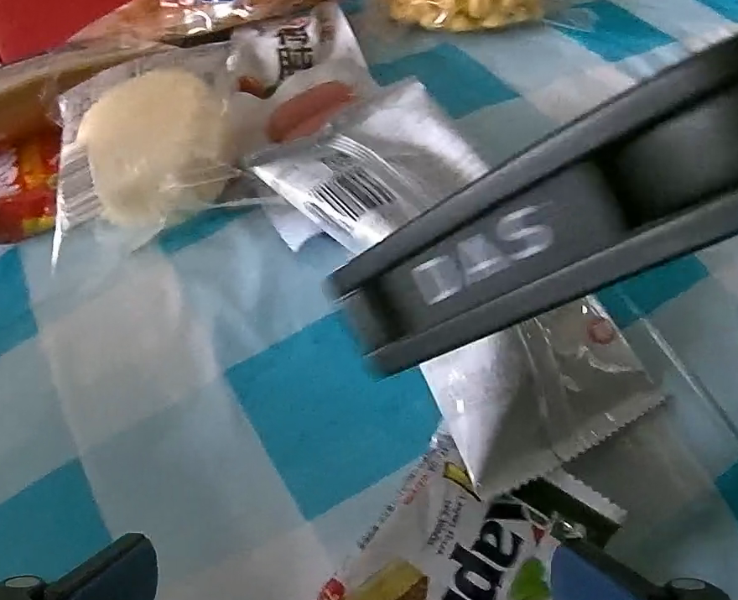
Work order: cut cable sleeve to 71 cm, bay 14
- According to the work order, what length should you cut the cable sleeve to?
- 71 cm
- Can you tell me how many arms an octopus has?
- Eight arms
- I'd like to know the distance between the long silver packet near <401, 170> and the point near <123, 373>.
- Around 11.1 cm
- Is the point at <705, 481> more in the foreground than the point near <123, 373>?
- Yes
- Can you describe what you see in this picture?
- Several packaged snacks, including a silver packet, lie on a teal and white checked cloth, with a dark gripper part marked 'DAS' reaching in from the right.
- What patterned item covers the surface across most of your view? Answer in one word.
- Tablecloth
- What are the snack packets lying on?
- A checked tablecloth
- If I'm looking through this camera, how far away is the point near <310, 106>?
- Around 23.8 cm
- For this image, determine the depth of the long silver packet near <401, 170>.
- Around 19.4 cm
